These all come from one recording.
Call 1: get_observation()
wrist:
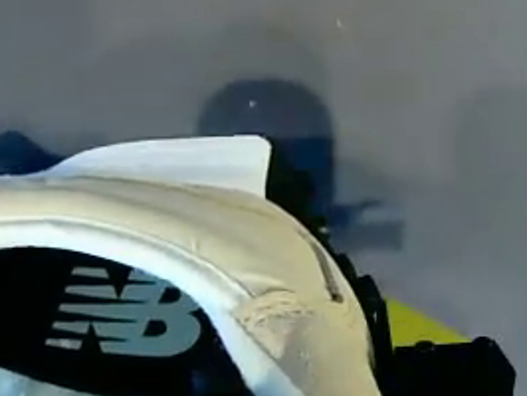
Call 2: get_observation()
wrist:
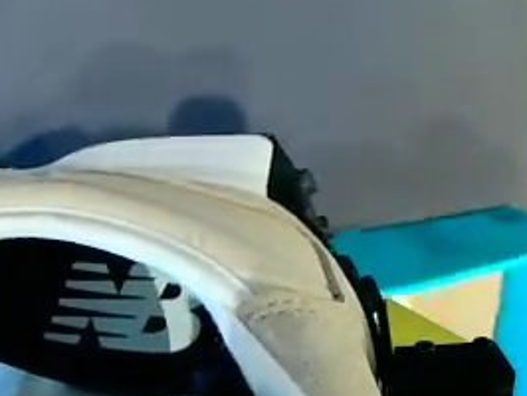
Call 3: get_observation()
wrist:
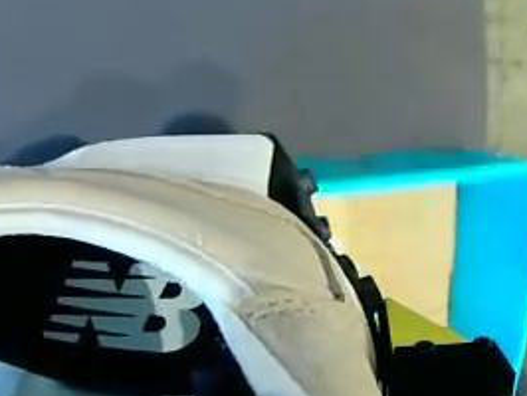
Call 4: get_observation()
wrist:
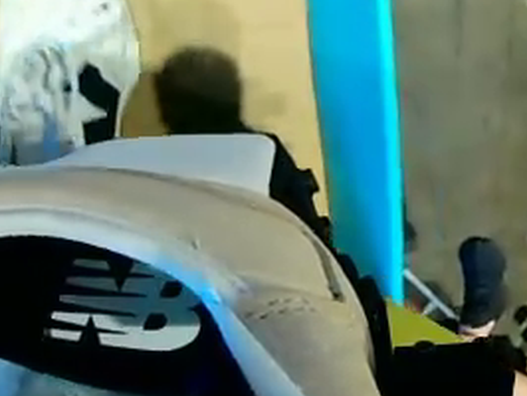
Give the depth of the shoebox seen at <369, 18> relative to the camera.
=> approx. 222 millimeters
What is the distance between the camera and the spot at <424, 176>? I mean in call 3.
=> approx. 285 millimeters
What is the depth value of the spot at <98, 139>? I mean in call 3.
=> approx. 376 millimeters
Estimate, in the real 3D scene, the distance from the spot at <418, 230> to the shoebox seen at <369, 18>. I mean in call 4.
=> approx. 1301 millimeters
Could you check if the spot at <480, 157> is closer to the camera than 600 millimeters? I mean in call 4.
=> no
